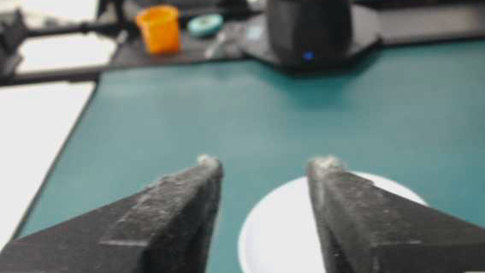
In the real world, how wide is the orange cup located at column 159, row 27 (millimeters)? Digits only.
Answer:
61
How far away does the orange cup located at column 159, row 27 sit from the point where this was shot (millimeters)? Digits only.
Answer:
839
